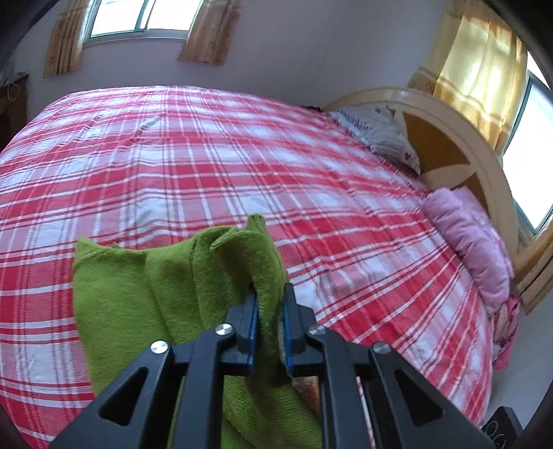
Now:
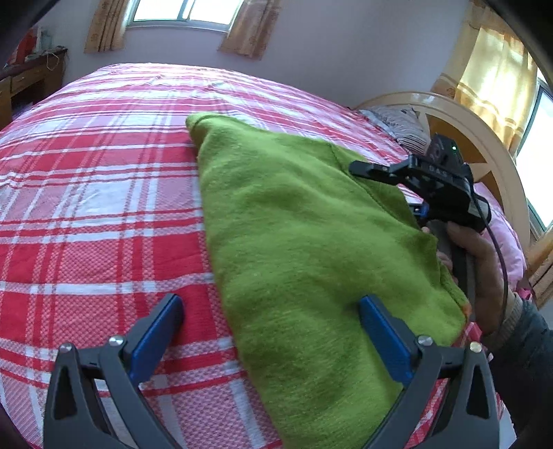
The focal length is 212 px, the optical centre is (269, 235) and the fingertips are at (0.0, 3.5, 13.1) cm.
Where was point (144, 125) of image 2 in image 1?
[51, 246]
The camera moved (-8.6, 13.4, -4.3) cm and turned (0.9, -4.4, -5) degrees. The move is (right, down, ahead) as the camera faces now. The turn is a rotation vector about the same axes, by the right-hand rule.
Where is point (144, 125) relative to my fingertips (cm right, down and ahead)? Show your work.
In image 1: (51, 246)
Lens distortion: too large to triangulate
Estimated depth ≈ 20.5 cm
Right of the camera ≈ -15.7 cm
Down from the camera ≈ -13.7 cm
Offset = (right, down, depth) - fingertips = (-15.7, -13.7, 20.5) - (0.0, 3.5, 13.1) = (-15.7, -17.2, 7.4) cm
Between the fingers? no
